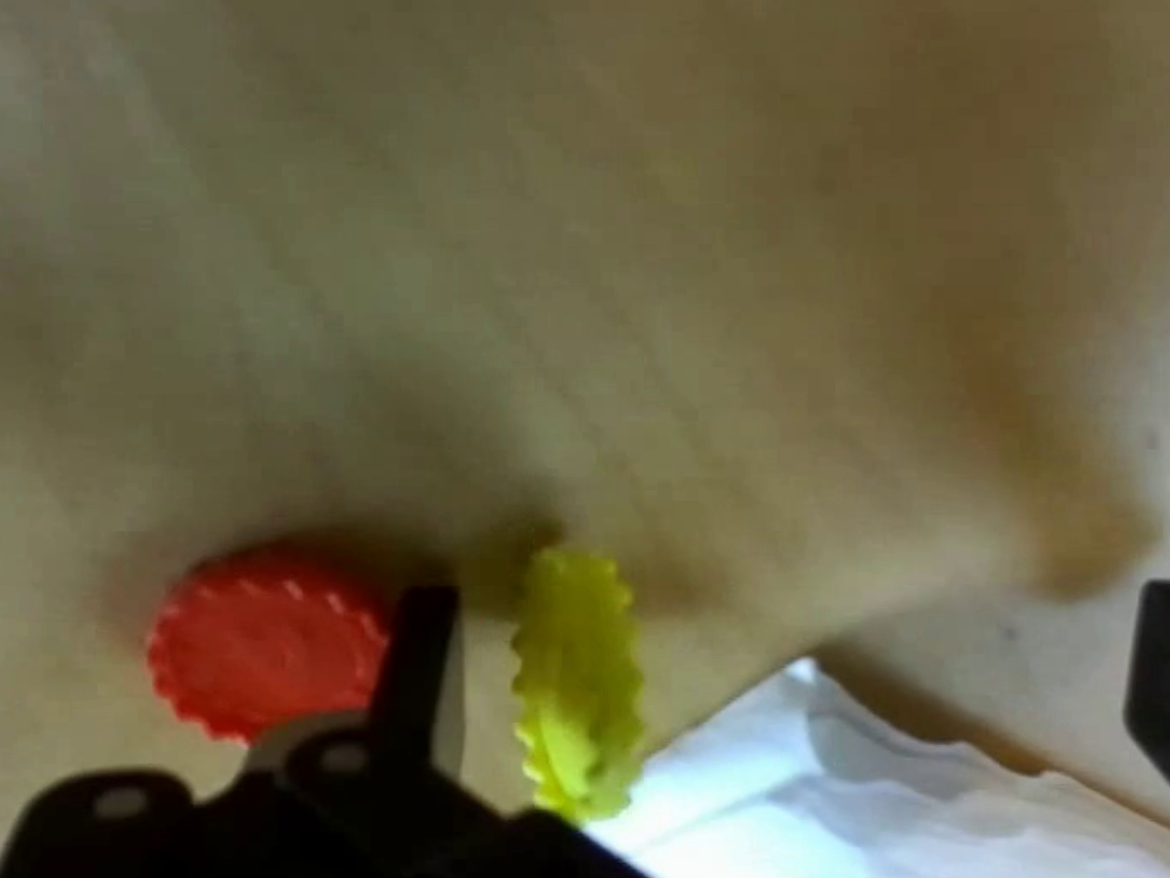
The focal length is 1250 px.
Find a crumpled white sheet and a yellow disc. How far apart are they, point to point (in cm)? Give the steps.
Crumpled white sheet: pixel (921, 831), depth ≈ 18.2 cm
Yellow disc: pixel (581, 685), depth ≈ 14.7 cm
Offset in the image plane ≈ 5.7 cm
Depth offset = 18.2 − 14.7 = 3.5 cm
Straight-line distance = √(offset in the image plane² + depth offset²) = √(5.7² + 3.5²) = 6.7 cm
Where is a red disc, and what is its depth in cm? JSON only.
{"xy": [267, 646], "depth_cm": 15.6}
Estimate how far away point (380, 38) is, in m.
0.11
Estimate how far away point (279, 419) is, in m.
0.14
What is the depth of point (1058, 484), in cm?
15.0
